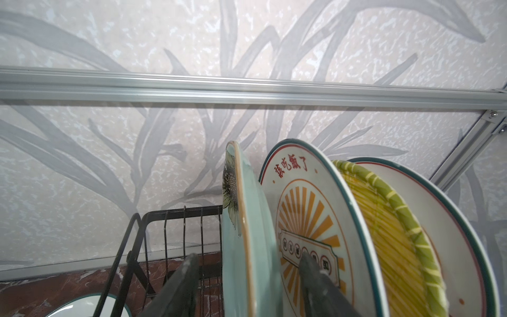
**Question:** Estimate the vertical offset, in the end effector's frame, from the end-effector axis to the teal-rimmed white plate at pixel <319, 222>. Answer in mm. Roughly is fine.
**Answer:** down 20 mm

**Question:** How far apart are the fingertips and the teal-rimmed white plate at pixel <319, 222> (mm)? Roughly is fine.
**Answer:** roughly 77 mm

